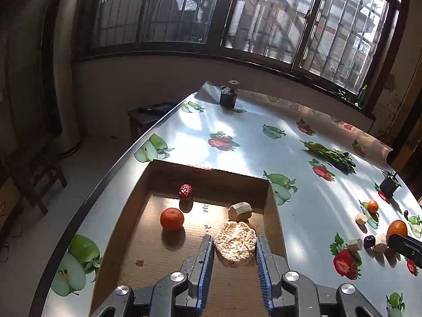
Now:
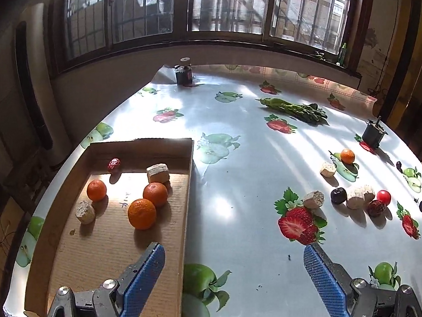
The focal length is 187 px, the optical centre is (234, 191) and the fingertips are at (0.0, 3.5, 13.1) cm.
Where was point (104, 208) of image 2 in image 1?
[182, 240]
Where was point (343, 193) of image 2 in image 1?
[373, 240]
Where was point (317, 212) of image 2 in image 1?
[356, 254]
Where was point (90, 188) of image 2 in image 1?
[167, 217]
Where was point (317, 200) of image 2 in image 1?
[359, 246]
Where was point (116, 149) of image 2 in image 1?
[183, 173]
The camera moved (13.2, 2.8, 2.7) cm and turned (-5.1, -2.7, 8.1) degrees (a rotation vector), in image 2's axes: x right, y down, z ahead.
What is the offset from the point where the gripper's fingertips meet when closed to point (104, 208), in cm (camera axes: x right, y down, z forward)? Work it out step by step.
In image 1: (182, 240)
Lens distortion: too large to triangulate
Estimated depth ≈ 21.6 cm
Right of the camera ≈ -18.3 cm
Down from the camera ≈ 2.4 cm
Offset = (right, down, depth) - fingertips = (-18.3, 2.4, 21.6) - (0.0, 3.5, 13.1) = (-18.3, -1.1, 8.5) cm
Between the fingers? no
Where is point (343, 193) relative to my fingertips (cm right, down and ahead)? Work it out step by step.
In image 1: (373, 240)
Lens distortion: too large to triangulate
Estimated depth ≈ 25.3 cm
Right of the camera ≈ 16.7 cm
Down from the camera ≈ 0.3 cm
Offset = (right, down, depth) - fingertips = (16.7, 0.3, 25.3) - (0.0, 3.5, 13.1) = (16.7, -3.2, 12.2) cm
Between the fingers? no
